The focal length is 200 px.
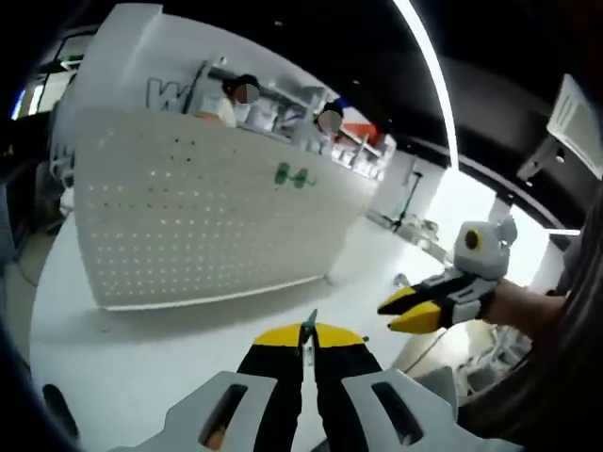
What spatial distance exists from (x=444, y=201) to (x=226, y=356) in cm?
564.0

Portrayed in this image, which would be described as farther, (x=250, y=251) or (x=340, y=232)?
(x=340, y=232)

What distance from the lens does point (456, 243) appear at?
19.8 cm

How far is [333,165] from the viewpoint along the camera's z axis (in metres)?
0.45

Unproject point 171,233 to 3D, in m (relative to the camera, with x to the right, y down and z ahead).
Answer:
(-0.224, 0.005, 0.283)

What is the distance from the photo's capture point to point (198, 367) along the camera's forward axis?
0.835 feet

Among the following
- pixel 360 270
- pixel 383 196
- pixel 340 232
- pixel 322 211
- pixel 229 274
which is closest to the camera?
pixel 229 274

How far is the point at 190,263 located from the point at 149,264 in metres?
0.09

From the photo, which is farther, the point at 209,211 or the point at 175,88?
the point at 175,88

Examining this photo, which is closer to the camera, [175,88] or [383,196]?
[175,88]

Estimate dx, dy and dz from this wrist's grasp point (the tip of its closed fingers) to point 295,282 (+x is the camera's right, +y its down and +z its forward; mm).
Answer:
(-25, 113, 484)

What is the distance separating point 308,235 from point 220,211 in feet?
0.85

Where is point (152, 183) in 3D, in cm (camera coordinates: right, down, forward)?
(-22.2, -6.9, 22.5)

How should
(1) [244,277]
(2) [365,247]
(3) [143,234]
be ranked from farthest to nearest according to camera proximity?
(2) [365,247]
(1) [244,277]
(3) [143,234]

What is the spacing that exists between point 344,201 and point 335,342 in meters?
0.51

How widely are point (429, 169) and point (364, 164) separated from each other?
2200 millimetres

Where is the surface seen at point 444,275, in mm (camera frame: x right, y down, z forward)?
(176, 57, 203)

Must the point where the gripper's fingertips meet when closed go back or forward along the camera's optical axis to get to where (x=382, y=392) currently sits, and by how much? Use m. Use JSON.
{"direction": "back", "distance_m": 0.078}

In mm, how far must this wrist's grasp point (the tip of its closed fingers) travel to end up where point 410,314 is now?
102

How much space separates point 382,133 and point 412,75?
248.7cm

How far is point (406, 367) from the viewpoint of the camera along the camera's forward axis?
39.6 centimetres

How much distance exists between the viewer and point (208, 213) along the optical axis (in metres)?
0.32

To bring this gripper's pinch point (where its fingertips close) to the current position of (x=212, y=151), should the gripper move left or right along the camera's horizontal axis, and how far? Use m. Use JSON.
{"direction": "left", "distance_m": 0.138}

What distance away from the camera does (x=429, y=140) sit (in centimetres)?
376.7

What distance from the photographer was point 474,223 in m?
0.17

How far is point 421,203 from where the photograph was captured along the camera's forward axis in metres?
4.67

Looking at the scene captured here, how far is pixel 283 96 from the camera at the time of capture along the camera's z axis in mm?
2231
